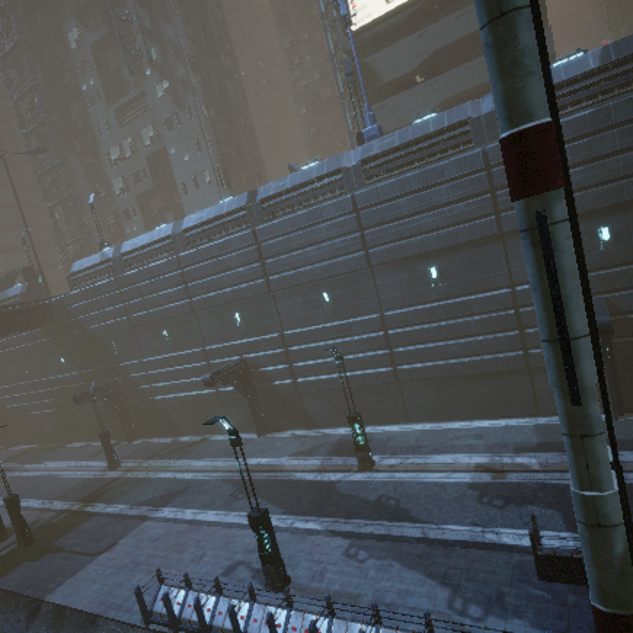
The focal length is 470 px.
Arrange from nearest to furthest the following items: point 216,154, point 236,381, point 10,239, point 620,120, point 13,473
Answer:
point 620,120 → point 236,381 → point 13,473 → point 216,154 → point 10,239

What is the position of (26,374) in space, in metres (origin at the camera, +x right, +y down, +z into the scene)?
(-25.60, 5.16, 39.22)

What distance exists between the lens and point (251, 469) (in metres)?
23.1

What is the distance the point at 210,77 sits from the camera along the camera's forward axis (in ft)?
158

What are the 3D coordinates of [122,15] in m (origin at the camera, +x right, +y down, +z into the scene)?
(-17.11, -26.34, 41.16)

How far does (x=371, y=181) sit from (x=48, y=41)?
46290 mm

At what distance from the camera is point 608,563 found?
8.83 m

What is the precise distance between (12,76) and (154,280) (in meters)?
41.6

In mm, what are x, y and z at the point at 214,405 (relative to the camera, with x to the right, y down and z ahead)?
(-6780, 5882, 30012)

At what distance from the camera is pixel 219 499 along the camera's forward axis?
2048 cm

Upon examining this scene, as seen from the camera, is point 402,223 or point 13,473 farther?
point 13,473

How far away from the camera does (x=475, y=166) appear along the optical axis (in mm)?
20339

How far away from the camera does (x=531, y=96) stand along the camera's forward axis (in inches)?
313

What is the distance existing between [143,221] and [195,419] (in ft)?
86.1

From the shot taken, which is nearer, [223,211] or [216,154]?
[223,211]

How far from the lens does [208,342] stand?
29.1 metres

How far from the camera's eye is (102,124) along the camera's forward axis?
47916 millimetres

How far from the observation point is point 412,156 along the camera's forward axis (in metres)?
21.8

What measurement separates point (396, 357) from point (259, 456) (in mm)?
9006

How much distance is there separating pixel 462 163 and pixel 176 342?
20.1m

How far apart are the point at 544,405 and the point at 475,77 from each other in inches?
813

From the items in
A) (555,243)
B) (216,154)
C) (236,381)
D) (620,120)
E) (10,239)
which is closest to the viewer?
(555,243)

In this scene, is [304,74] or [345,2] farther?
[304,74]
